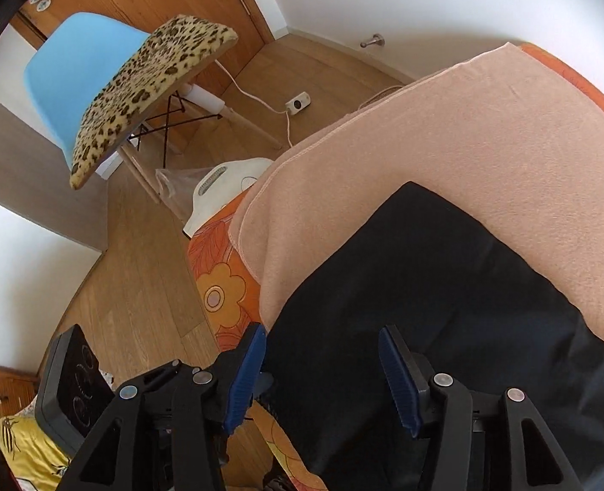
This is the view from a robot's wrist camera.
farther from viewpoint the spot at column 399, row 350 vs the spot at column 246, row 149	spot at column 246, row 149
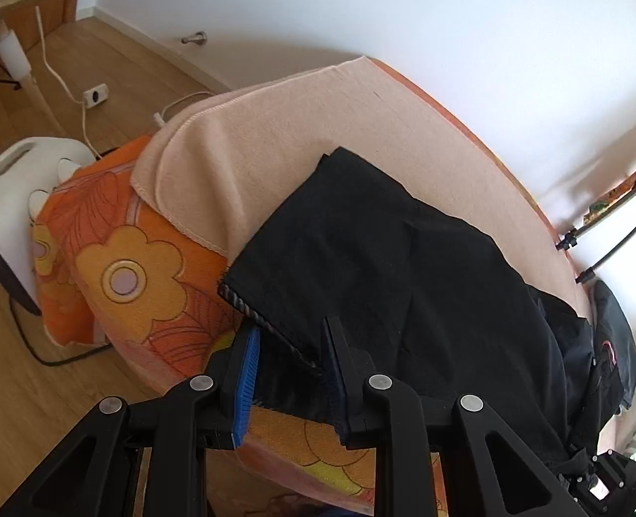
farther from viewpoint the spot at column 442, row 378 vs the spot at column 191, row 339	spot at column 442, row 378
